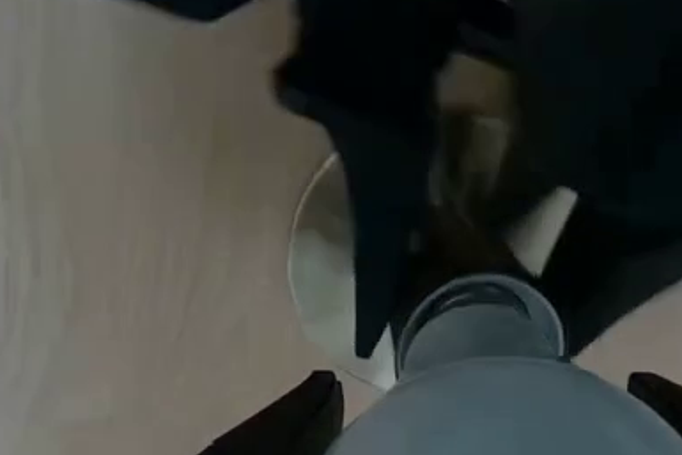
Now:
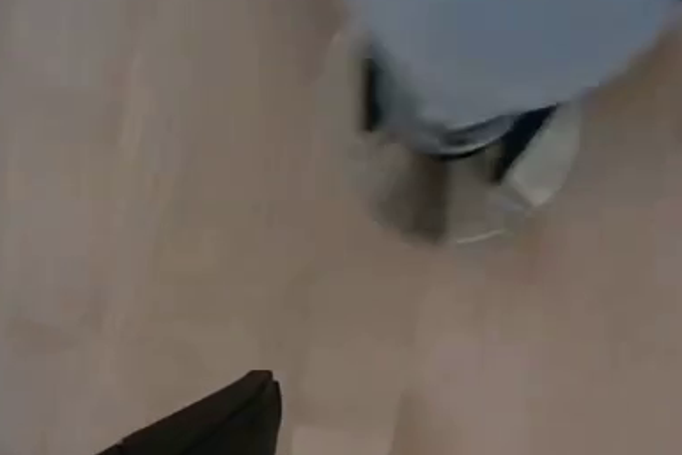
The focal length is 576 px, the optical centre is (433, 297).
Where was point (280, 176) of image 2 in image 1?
[183, 324]
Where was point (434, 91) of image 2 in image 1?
moved
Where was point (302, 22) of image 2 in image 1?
[193, 146]
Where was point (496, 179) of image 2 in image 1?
moved
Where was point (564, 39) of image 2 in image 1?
moved
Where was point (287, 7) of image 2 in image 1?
[172, 129]
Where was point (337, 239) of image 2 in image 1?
[257, 387]
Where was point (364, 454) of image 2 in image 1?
out of view
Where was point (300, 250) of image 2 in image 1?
[214, 399]
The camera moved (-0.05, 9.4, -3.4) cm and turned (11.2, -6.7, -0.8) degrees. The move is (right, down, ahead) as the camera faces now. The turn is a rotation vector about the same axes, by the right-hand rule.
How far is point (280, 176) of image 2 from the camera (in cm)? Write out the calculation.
Same point in image 1: (183, 324)
Lens distortion: small
With the camera's turn undone = (183, 324) rotated by (-11.2, 6.7, 0.8) degrees = (253, 433)
Disparity in y = 433 - 176 = 257 px
Pixels from centre = 433 - 297 = 136 px
Depth = (focal length · move down - pixels from centre · move ahead) / disparity = (576 · 9.4 - 136 · (-3.4)) / 257 = (5414.4 - (-462.4)) / 257 = 5876.8 / 257 = 22.9 cm
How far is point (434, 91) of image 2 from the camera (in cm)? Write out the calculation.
Same point in image 1: it moved, so can't triangulate
Estimated depth ≈ 9.3 cm
